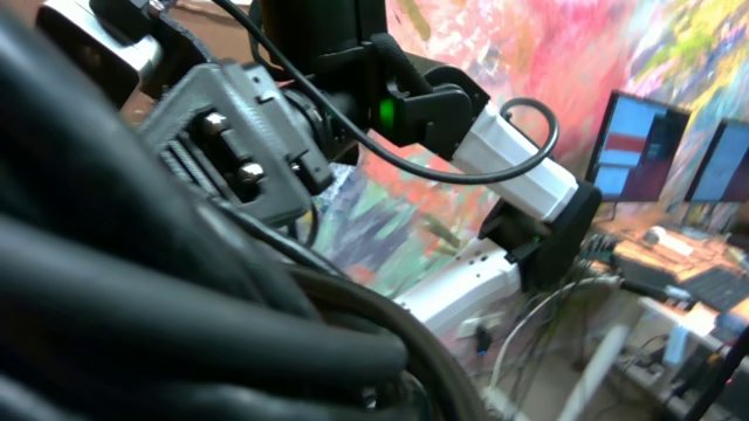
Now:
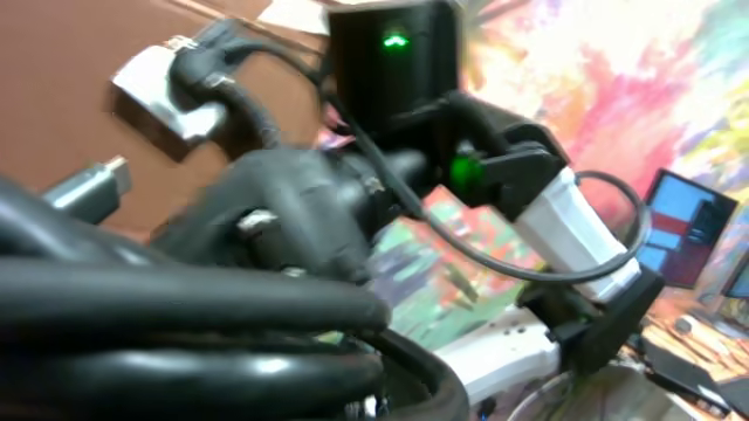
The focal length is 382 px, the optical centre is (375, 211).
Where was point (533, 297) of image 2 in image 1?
[492, 228]
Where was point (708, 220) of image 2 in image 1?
[663, 133]
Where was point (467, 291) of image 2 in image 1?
[448, 238]
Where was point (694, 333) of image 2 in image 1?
[662, 241]
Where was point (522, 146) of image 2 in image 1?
[441, 87]
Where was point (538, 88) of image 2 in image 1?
[485, 28]
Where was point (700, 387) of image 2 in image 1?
[668, 287]
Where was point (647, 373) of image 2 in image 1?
[621, 284]
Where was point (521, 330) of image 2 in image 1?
[483, 258]
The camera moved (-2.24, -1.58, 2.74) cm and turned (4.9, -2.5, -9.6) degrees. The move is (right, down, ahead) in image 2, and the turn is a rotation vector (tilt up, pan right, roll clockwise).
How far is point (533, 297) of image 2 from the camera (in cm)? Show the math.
Match in image 1: (492, 228)
Lens distortion: small
Without the rotation = (492, 228) rotated by (-4.9, 2.5, 9.6) degrees = (504, 283)
Disparity in x = 504 - 533 = -29 px
Pixels from centre = 504 - 375 = 129 px
Depth = (focal length × move right - pixels from centre × move ahead) / disparity = (382 × (-2.24) - 129 × 2.74) / (-29) = (-855.68 - 353.46) / (-29) = -1209.14 / (-29) = 41.7 cm
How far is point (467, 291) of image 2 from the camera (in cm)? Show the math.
Match in image 1: (448, 238)
Lens distortion: small
Without the rotation = (448, 238) rotated by (-4.9, 2.5, 9.6) degrees = (458, 285)
Disparity in x = 458 - 467 = -9 px, too small to triangulate
Estimated depth ≈ 123.7 cm
